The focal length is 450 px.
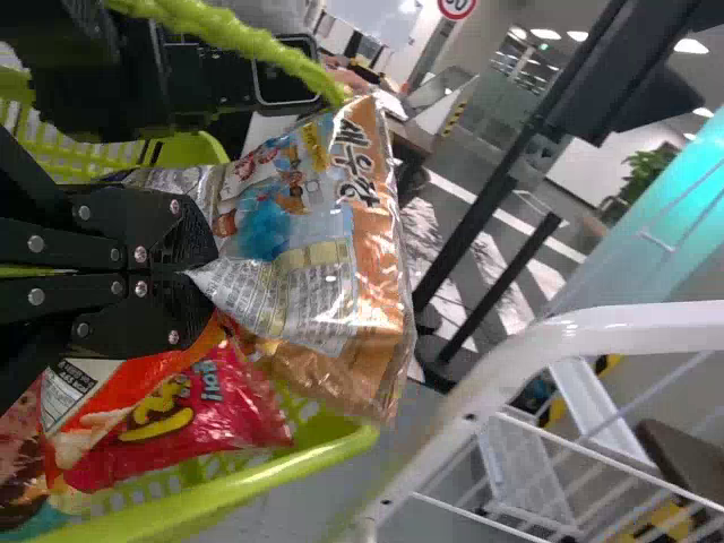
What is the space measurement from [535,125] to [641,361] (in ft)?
3.241

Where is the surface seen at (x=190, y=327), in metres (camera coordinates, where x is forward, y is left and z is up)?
(0.141, 0.056, -0.019)

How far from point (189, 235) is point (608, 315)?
16.3cm

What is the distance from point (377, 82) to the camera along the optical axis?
63.44 inches

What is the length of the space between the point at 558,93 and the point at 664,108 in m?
0.338

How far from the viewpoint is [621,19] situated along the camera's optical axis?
4.469 ft

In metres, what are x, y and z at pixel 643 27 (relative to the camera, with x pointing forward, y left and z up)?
(1.361, -0.851, 0.746)

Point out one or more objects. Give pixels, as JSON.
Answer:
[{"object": "red bag", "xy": [244, 414]}]

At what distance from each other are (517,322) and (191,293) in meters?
2.990

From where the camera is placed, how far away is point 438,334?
233.5 centimetres

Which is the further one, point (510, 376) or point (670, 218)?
point (670, 218)

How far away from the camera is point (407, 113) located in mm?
1353

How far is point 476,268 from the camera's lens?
3321 millimetres

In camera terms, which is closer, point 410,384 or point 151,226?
point 151,226

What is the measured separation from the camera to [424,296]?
6.925 ft

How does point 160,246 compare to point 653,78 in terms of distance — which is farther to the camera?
point 653,78

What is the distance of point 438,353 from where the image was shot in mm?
2151

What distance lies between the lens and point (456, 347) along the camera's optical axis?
208.7 cm
